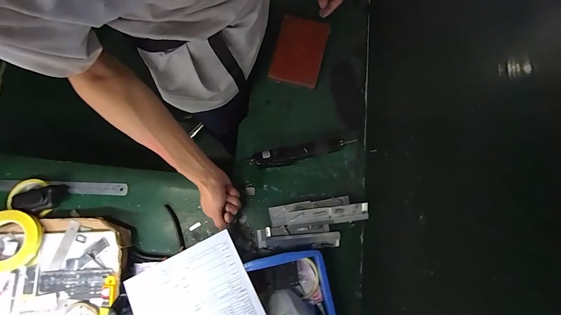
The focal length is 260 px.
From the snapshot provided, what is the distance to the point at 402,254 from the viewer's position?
61.1cm

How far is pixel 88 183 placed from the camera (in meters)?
0.591

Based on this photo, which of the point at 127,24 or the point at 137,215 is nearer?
the point at 127,24

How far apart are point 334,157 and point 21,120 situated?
6.228 ft

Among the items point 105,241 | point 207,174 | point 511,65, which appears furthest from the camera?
point 511,65

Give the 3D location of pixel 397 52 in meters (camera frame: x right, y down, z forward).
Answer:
(0.352, -0.317, 0.772)

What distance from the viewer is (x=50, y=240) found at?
0.548 metres

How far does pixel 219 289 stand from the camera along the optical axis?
0.475 metres

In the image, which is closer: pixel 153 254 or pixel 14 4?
pixel 14 4

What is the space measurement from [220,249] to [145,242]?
198 mm

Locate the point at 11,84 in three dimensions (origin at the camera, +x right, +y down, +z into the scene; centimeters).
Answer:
(-158.9, -43.1, 151.8)

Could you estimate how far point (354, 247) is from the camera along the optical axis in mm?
568

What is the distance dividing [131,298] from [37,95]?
1.832 meters

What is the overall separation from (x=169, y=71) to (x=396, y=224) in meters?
0.585

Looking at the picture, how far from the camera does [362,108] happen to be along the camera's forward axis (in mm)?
632

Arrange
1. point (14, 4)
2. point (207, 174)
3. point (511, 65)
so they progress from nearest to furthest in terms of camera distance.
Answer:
point (14, 4) → point (207, 174) → point (511, 65)

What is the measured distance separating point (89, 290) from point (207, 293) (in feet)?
0.836

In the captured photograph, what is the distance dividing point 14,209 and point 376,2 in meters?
1.056

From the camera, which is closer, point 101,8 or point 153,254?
point 101,8

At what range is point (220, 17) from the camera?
0.381 metres

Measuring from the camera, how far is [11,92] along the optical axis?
1513mm

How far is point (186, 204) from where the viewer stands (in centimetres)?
58.4

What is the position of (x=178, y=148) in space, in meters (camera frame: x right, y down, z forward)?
(-0.179, -0.016, 0.453)
